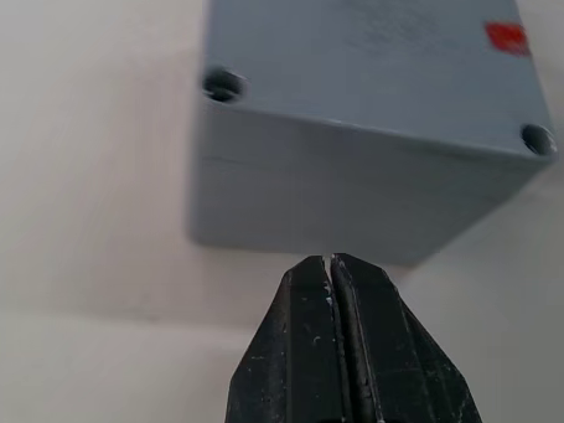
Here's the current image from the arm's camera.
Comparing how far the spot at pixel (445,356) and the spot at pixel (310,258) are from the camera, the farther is the spot at pixel (310,258).
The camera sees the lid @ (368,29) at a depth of 106 mm.
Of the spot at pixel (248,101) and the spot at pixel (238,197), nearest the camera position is the spot at pixel (248,101).
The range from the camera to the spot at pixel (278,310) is 76 mm.
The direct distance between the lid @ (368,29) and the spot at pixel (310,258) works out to 51 mm.
